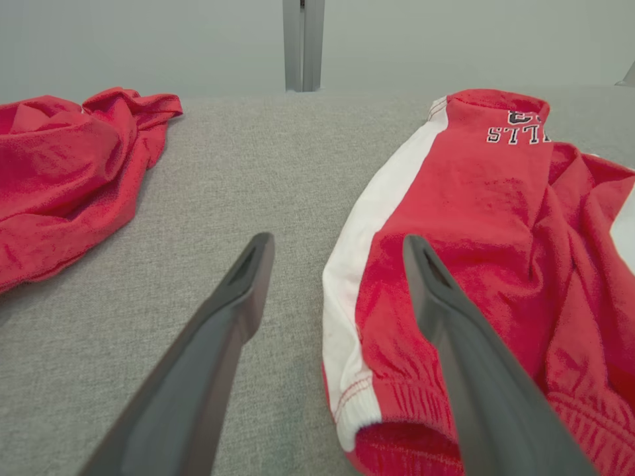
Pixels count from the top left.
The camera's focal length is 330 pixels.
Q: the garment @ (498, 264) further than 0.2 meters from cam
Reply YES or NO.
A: NO.
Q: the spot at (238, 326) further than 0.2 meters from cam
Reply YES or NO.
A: NO.
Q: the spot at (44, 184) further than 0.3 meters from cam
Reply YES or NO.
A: NO.
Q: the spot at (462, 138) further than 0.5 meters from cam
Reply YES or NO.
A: NO.
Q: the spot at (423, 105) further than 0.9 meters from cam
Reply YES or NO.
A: NO.
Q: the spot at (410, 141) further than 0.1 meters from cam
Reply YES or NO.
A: YES.
